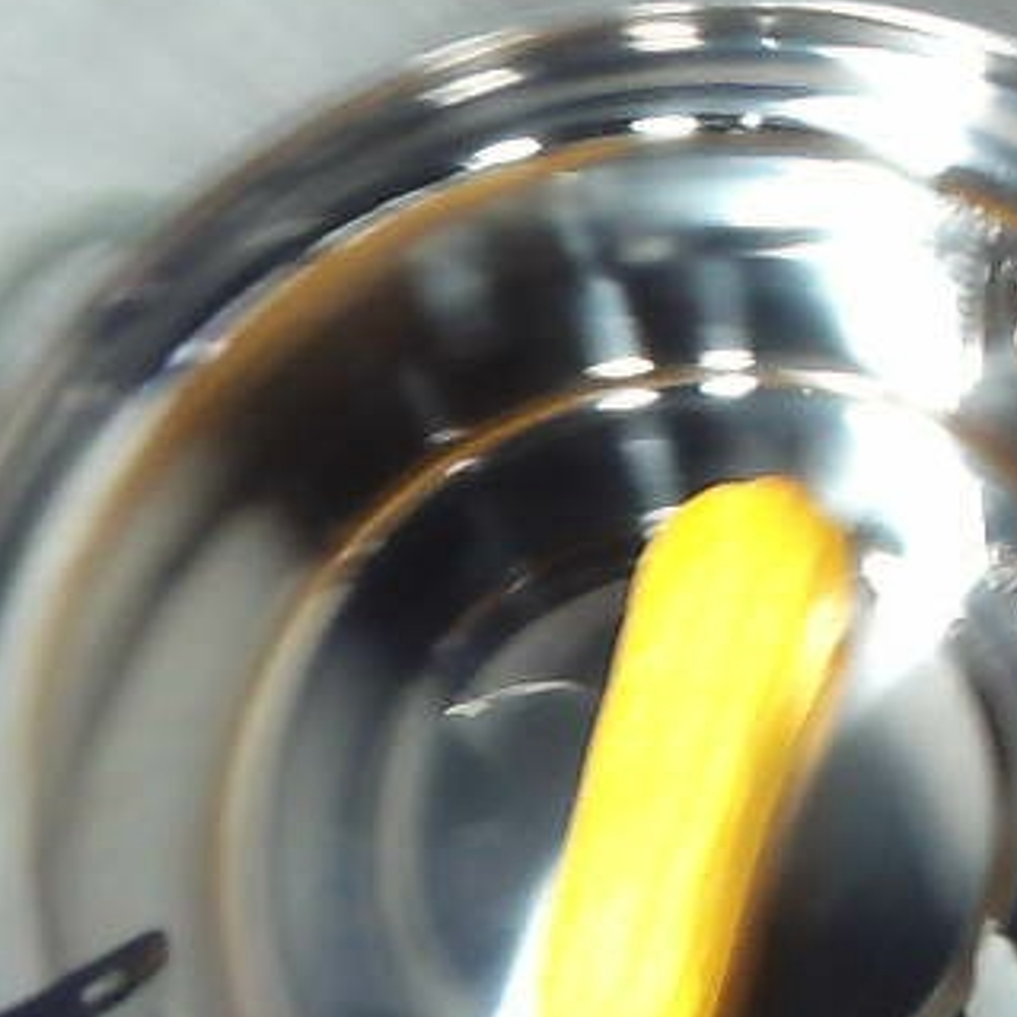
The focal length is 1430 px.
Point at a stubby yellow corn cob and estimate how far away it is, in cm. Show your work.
Position in the image: (687, 824)
Opposite edges: (570, 816), (771, 879)
Span in pixels = √((771 - 570)² + (879 - 816)²) = 211 px
Physical span ≈ 3.8 cm
Depth = focal length × physical span / span in pixels = 1430 × 3.8 / 211 = 25.8 cm
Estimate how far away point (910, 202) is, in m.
0.26
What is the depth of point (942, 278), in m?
0.27
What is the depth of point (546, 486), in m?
0.32
